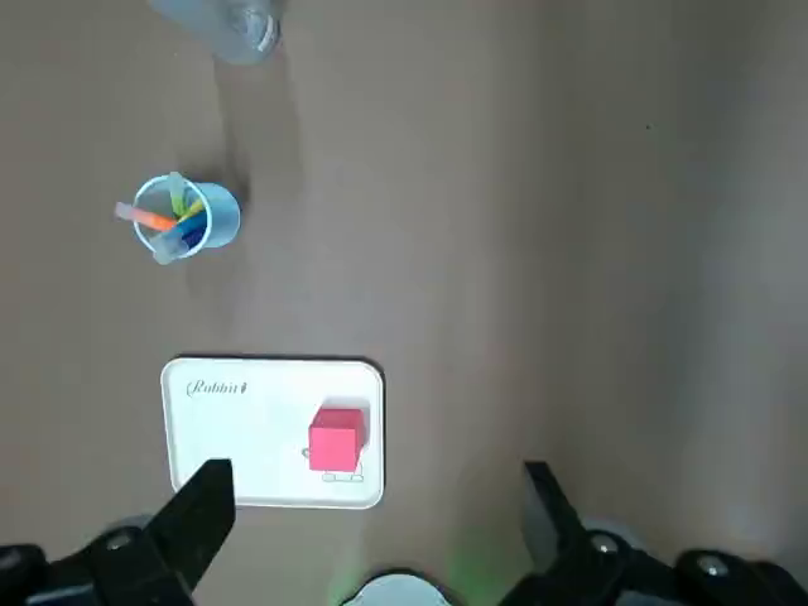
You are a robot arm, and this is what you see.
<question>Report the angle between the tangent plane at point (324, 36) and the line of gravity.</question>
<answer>~90°</answer>
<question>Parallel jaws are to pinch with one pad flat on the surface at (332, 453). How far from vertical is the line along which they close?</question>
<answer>~1°</answer>
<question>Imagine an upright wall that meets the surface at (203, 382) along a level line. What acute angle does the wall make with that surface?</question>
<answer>~90°</answer>
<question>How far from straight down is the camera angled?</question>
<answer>~11°</answer>
